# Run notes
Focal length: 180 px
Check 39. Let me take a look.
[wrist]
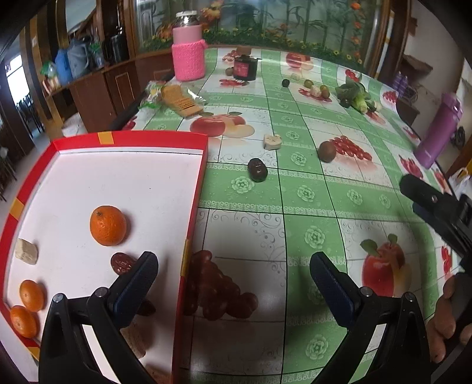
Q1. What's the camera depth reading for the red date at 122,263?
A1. 107 mm.

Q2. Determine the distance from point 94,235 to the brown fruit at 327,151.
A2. 252 mm.

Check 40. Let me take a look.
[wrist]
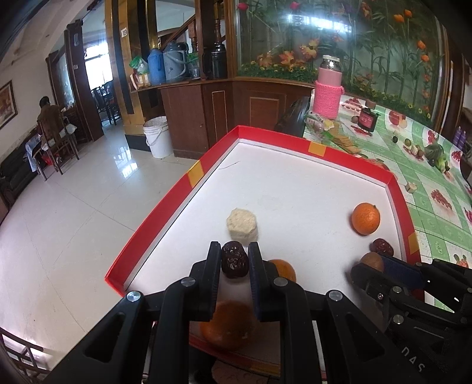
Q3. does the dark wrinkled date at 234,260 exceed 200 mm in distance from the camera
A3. Nope.

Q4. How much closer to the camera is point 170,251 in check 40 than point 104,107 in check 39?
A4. 851 mm.

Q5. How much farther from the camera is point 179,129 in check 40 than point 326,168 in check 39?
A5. 1273 mm.

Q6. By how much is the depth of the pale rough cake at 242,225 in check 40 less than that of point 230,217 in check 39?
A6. 23 mm.

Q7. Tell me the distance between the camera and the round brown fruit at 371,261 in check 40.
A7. 109 mm.

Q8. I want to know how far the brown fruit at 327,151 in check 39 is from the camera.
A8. 194 mm.

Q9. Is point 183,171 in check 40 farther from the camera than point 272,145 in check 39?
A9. Yep.

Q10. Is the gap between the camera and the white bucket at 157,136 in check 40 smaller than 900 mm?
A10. Nope.

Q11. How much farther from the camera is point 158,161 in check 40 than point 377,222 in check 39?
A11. 1521 mm.

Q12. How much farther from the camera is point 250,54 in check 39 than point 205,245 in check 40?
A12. 270 mm.

